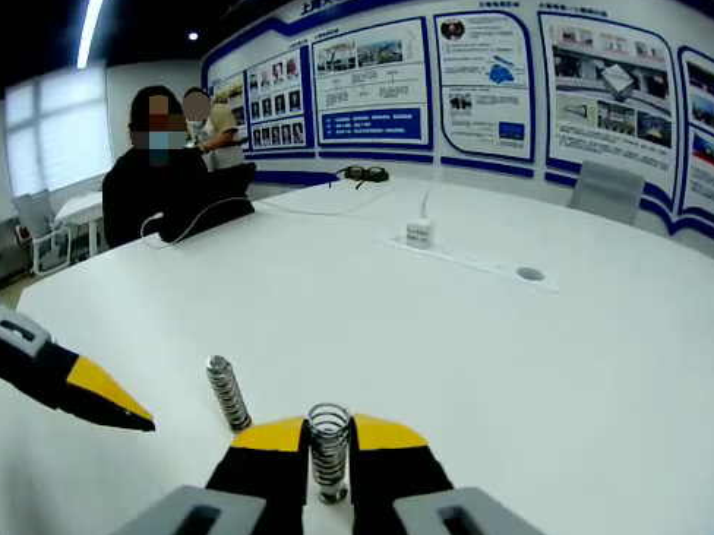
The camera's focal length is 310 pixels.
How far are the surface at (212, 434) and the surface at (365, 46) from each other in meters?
2.71

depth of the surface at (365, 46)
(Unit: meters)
2.05

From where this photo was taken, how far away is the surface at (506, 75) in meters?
1.54

